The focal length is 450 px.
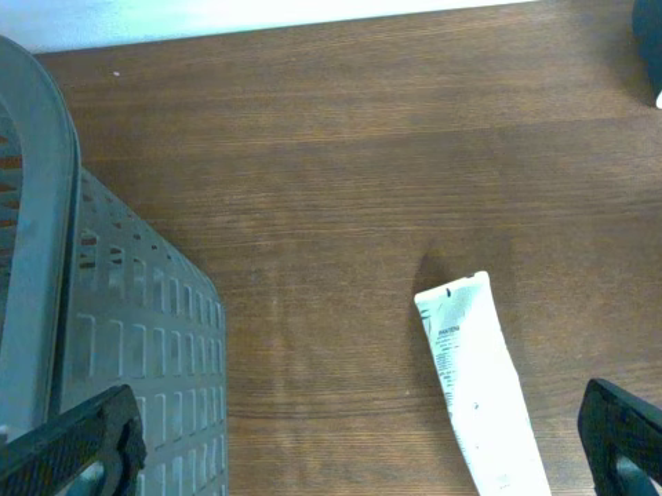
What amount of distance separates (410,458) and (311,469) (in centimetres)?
8.6

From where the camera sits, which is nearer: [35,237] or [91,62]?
[35,237]

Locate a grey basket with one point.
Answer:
(2,276)

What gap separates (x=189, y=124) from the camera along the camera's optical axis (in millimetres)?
501

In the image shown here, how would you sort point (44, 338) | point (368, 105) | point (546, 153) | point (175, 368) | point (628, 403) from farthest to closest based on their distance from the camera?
1. point (368, 105)
2. point (546, 153)
3. point (175, 368)
4. point (44, 338)
5. point (628, 403)

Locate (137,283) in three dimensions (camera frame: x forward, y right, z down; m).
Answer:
(0.248, -0.103, 0.019)

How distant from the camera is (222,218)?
465 millimetres

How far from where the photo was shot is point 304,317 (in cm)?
42.3

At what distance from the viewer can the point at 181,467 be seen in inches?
11.07

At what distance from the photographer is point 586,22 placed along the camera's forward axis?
17.79 inches

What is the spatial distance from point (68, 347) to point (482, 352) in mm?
291

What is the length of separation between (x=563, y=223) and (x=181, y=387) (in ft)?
1.15

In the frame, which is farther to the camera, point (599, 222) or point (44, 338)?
point (599, 222)

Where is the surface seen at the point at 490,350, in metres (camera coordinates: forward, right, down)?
(0.351, 0.128, 0.083)

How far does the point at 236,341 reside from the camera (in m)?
0.43

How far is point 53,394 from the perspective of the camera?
146mm

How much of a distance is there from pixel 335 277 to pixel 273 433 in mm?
150

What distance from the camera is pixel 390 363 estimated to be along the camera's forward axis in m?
0.40
